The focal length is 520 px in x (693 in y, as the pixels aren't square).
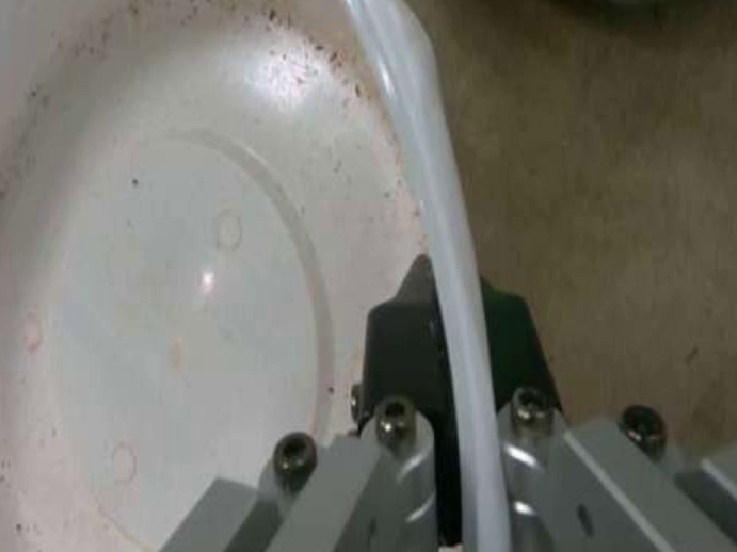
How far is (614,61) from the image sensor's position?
2.115ft

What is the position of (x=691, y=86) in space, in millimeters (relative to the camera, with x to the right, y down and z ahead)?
(394, -173, 609)

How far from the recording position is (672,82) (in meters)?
0.617

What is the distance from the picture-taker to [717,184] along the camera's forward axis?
60.5cm

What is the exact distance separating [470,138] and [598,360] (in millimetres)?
283

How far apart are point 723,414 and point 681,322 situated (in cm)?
9.3

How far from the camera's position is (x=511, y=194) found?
2.325 feet

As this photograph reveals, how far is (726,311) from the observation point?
60.7 cm

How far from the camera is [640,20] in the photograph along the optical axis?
2.055 ft

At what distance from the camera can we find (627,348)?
0.653 metres

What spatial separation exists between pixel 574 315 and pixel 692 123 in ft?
0.751

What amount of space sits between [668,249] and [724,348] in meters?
0.108

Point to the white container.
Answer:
(161, 264)

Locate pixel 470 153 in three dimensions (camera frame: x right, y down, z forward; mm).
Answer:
(145, -129, 730)

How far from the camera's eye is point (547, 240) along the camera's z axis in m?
0.690
